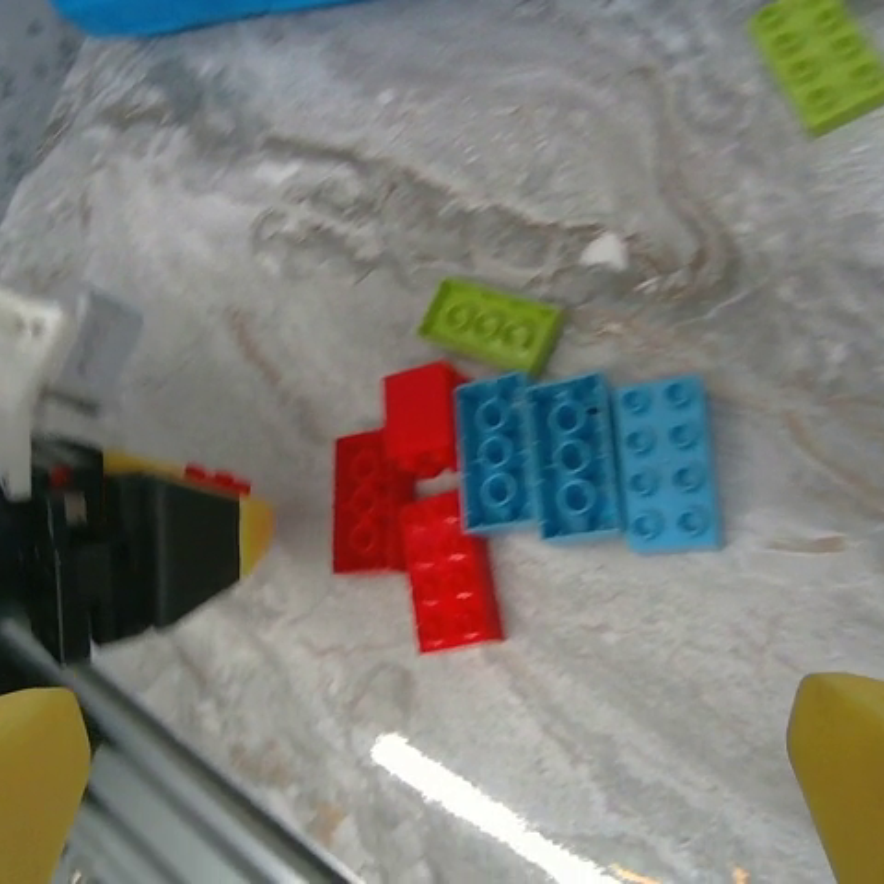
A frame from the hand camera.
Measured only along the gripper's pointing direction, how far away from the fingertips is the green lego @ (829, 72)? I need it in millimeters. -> about 245 millimeters
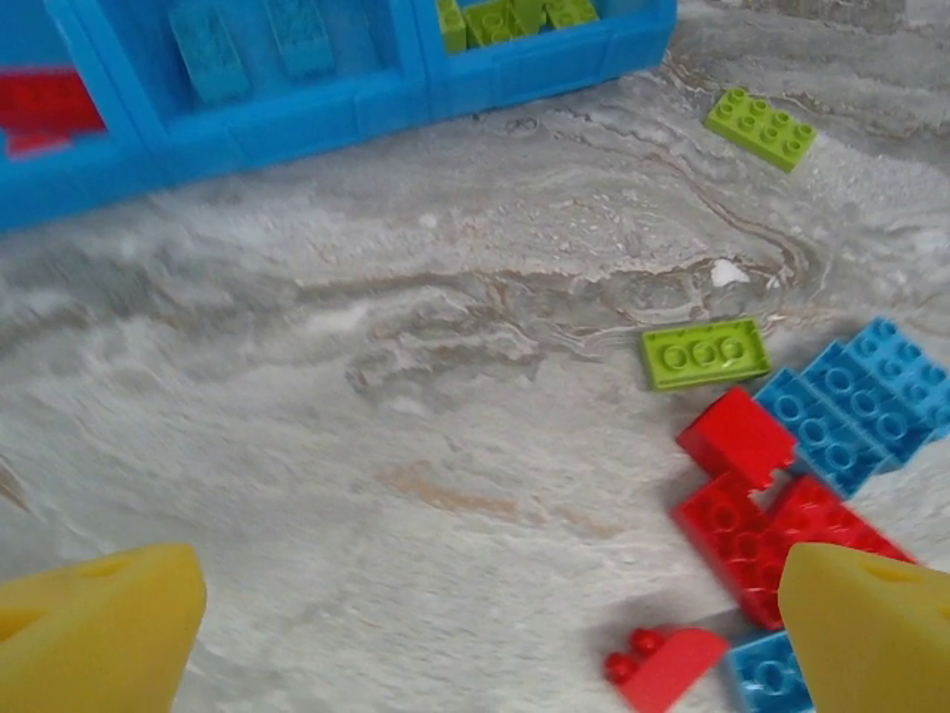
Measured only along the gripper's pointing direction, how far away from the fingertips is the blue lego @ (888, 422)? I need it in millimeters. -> about 183 millimeters
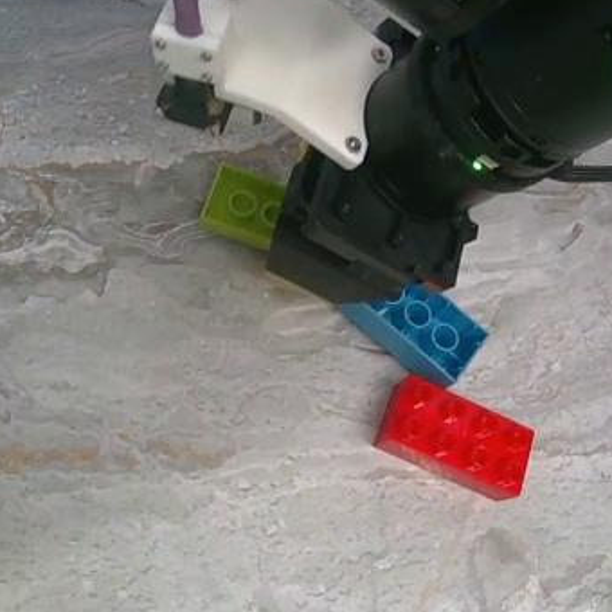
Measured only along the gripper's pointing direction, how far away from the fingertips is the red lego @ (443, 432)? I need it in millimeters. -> about 180 millimeters
